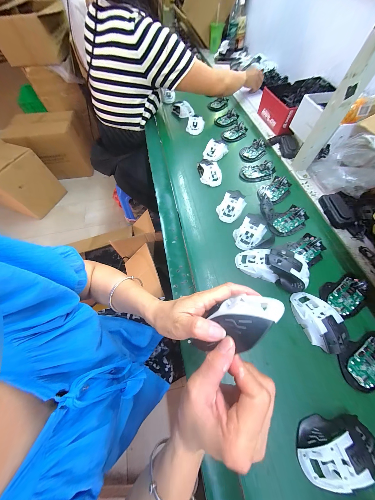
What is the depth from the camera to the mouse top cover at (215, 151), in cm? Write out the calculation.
Edges: (203, 151), (228, 151)
Real size across the line of sight ≈ 8.8 cm
Apparent size = 228 - 203 = 25 px
Focal length ≈ 160 px
Depth = focal length × real size / apparent size = 160 × 8.8 / 25 = 56.3 cm
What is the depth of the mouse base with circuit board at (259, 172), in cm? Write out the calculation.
Edges: (239, 177), (274, 168)
Real size across the line of sight ≈ 12.0 cm
Apparent size = √((274 - 239)² + (177 - 168)²) = 36 px
Depth = focal length × real size / apparent size = 160 × 12.0 / 36 = 53.3 cm
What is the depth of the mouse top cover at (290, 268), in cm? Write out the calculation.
Edges: (289, 250), (289, 293)
Real size across the line of sight ≈ 9.2 cm
Apparent size = 293 - 250 = 43 px
Depth = focal length × real size / apparent size = 160 × 9.2 / 43 = 34.2 cm
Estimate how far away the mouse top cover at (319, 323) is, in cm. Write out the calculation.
Edges: (299, 292), (339, 353)
Real size across the line of sight ≈ 14.3 cm
Apparent size = √((339 - 299)² + (353 - 292)²) = 73 px
Depth = focal length × real size / apparent size = 160 × 14.3 / 73 = 31.3 cm
